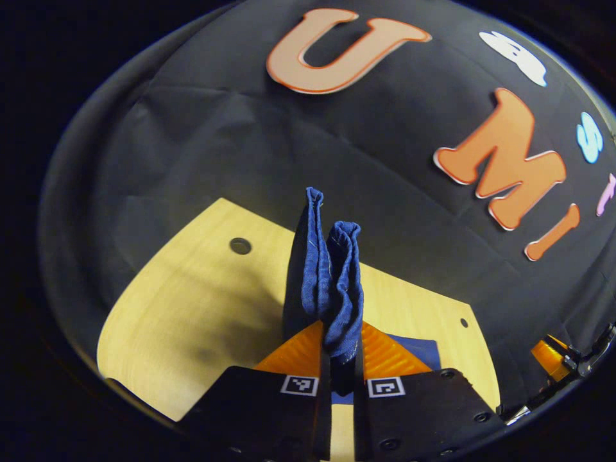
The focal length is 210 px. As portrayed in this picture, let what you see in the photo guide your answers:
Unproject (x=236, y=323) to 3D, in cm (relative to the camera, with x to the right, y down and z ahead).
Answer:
(-14.3, 19.5, 33.8)

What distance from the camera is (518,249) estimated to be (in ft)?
1.39

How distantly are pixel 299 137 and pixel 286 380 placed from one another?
47.9 centimetres

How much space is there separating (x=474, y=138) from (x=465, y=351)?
0.79 m

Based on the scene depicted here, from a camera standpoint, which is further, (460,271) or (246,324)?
(460,271)

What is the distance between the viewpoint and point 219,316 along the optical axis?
0.33 metres

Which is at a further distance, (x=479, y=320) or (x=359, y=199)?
(x=479, y=320)

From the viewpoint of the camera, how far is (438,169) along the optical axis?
367 millimetres

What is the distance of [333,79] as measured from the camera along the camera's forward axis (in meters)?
0.30

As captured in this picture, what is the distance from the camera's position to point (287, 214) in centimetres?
61.0

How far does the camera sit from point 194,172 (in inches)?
21.25

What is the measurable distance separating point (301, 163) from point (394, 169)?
0.722 ft

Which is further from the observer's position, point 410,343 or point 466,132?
point 410,343

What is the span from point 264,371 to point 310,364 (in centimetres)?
2.4

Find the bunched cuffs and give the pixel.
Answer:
[330, 276]

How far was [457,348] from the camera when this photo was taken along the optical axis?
46.7 centimetres

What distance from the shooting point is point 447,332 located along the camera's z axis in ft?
1.72

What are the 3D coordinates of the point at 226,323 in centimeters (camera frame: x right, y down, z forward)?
(-16.0, 19.2, 32.9)
